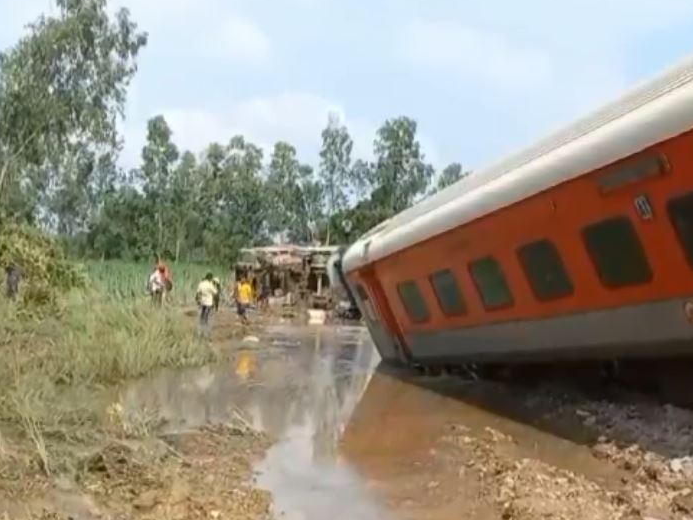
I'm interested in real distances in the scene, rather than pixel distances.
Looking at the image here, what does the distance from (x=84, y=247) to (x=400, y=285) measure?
4013cm

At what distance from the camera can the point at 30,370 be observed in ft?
38.5

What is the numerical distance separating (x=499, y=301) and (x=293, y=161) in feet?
148

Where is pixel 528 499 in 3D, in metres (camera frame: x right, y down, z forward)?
(1.29, 1.70, 7.17)

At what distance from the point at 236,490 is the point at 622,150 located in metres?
3.98

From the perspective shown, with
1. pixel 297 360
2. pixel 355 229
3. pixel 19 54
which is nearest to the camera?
pixel 297 360

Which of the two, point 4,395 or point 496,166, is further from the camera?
point 496,166

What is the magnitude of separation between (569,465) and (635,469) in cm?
71

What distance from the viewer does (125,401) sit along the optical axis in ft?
38.3

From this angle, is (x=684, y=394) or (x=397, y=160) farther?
(x=397, y=160)

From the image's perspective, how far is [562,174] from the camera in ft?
28.3

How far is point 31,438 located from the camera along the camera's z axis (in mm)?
8177

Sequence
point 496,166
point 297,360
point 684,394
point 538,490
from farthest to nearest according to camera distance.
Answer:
point 297,360
point 496,166
point 684,394
point 538,490

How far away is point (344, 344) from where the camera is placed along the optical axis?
72.2 ft

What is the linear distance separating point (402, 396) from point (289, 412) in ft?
5.62

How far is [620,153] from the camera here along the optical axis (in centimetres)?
789

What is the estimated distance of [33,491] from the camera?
697cm

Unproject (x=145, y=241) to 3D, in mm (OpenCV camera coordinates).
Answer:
(-9992, -923, 49184)

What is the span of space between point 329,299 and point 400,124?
20.3 metres

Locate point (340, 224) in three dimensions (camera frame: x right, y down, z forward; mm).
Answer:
(-287, -1651, 46557)

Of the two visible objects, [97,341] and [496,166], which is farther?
[97,341]

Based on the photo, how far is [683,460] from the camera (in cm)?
761

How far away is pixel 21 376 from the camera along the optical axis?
10.9m
